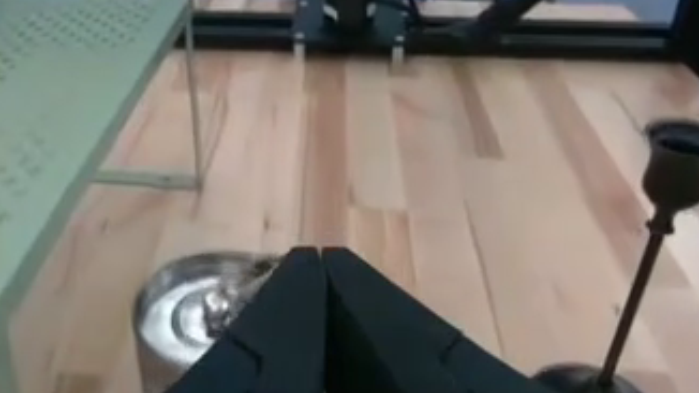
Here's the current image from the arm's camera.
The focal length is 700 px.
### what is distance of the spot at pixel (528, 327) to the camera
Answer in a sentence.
The range from the camera to the spot at pixel (528, 327) is 43.6 centimeters.

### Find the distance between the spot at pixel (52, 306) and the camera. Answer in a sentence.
From where the picture was taken, the spot at pixel (52, 306) is about 41.6 centimeters away.

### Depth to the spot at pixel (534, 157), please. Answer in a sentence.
Along the camera's viewing axis, the spot at pixel (534, 157) is 60.7 centimeters out.

